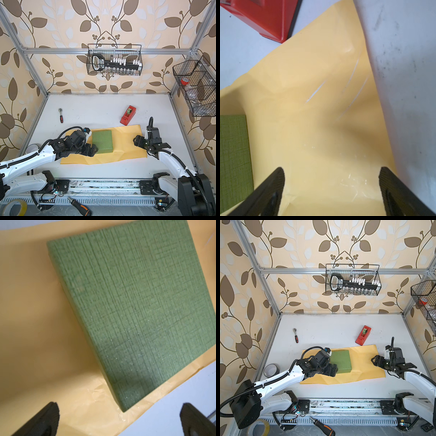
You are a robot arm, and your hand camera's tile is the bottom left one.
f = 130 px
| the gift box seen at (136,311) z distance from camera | 0.108 meters. |
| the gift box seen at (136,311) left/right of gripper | Right. |
